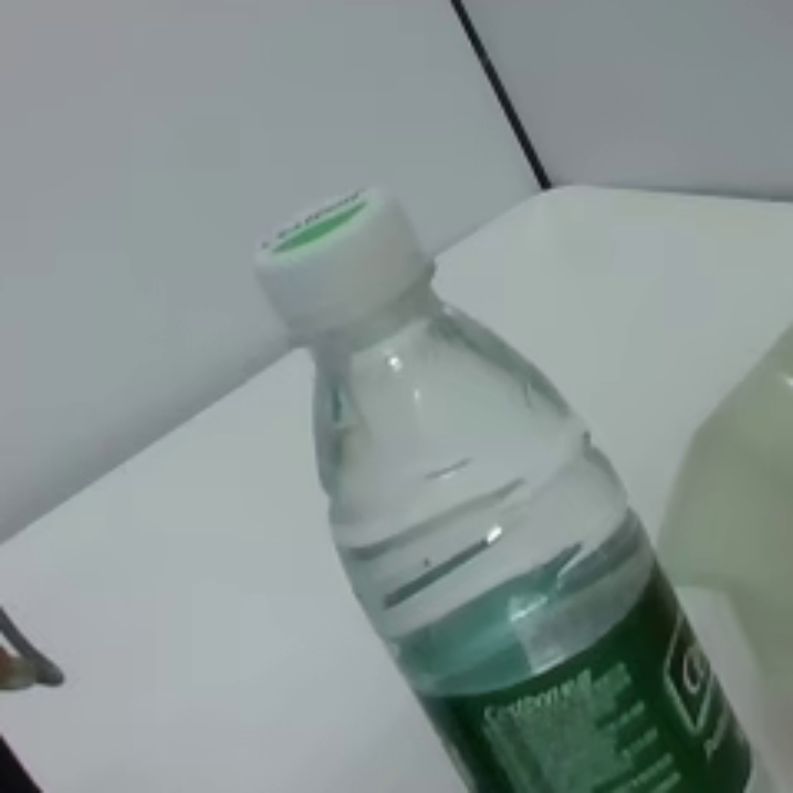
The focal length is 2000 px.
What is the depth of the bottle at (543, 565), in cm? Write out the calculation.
Real size ≈ 5.6 cm
Edges: (393, 652), (631, 515)
Size in the image = √((631 - 393)² + (652 - 515)²) = 275 px
Distance = focal length · real size / size in the image = 2000 · 5.6 / 275 = 40.7 cm
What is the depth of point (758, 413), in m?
0.527
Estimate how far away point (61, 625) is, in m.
0.761
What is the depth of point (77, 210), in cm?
88.7
